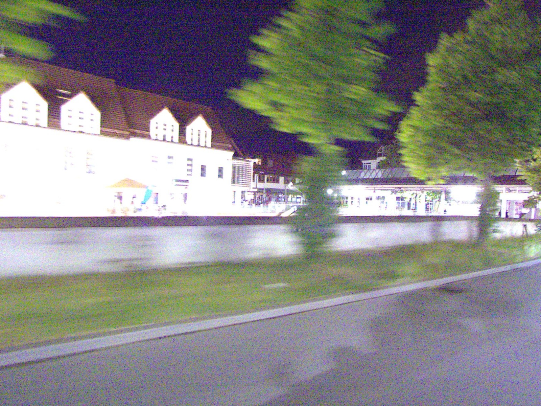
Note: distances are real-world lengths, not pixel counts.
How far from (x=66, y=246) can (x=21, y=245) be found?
63 cm

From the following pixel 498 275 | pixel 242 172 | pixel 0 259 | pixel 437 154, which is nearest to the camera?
pixel 0 259

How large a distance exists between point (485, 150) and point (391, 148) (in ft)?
153

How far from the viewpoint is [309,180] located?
670 centimetres

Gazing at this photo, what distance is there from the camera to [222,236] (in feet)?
23.3

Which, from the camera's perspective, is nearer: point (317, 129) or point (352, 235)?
point (317, 129)

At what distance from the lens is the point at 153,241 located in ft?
20.6

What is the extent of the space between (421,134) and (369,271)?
628 centimetres

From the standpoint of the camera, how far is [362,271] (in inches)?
266

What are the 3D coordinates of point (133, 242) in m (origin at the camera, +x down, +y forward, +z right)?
(0.70, 6.09, -2.54)

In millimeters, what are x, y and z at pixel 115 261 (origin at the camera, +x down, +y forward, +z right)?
(1025, 5985, -2836)

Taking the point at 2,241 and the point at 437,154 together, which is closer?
the point at 2,241

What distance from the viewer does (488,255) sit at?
9233 millimetres

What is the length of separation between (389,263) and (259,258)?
2908mm

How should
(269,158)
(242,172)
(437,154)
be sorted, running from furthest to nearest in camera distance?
(269,158) > (242,172) > (437,154)

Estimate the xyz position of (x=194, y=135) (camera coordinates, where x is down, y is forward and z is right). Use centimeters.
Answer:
(-718, 3670, -842)

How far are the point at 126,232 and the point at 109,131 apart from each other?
1092 inches

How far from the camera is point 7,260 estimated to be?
5.09m

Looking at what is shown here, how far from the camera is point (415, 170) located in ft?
38.0

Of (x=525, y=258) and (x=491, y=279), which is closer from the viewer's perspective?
(x=491, y=279)

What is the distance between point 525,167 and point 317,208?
14119 mm

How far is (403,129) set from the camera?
1155 cm

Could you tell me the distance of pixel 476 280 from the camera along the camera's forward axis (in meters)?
6.90
